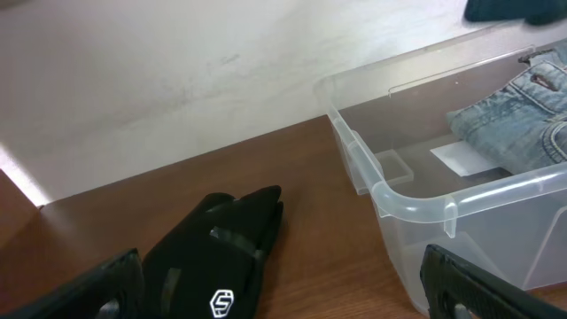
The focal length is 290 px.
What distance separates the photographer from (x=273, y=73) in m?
0.573

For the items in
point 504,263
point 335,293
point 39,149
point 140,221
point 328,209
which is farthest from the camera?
point 39,149

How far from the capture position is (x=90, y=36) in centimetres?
51.4

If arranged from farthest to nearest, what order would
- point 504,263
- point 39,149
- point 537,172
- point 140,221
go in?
point 39,149 → point 140,221 → point 504,263 → point 537,172

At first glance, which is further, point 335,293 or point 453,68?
point 453,68

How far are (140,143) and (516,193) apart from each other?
63.4cm

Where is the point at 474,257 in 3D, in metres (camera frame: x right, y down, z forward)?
(0.121, 0.062, 0.181)

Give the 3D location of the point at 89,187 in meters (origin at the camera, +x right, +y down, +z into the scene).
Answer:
(-0.441, 0.061, 0.644)

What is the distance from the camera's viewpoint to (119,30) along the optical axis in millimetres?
513

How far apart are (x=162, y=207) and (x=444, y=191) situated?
425 mm

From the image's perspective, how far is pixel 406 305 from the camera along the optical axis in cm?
23.8

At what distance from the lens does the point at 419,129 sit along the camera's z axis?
16.26 inches

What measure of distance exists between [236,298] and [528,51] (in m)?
0.466

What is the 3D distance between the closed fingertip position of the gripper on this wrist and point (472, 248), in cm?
14.4

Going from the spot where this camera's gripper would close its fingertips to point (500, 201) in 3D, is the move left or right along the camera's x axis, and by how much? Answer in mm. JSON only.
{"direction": "right", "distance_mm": 110}

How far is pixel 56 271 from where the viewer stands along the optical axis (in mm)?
419

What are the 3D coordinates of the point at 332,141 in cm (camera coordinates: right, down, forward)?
(8.6, -3.4, 51.5)

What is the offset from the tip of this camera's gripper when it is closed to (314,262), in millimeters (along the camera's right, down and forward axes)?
(33, 74, 208)

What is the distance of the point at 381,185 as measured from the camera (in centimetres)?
16.8

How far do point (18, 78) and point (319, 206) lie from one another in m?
0.605

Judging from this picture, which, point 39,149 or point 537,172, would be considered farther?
point 39,149

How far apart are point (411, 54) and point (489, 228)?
26.9 cm

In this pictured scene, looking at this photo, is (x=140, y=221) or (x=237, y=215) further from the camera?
(x=140, y=221)

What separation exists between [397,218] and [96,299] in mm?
141

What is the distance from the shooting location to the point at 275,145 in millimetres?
568

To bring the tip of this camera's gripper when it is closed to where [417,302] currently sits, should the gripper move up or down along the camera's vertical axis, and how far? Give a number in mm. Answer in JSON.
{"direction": "down", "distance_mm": 79}

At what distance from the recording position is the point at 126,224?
1.565 feet
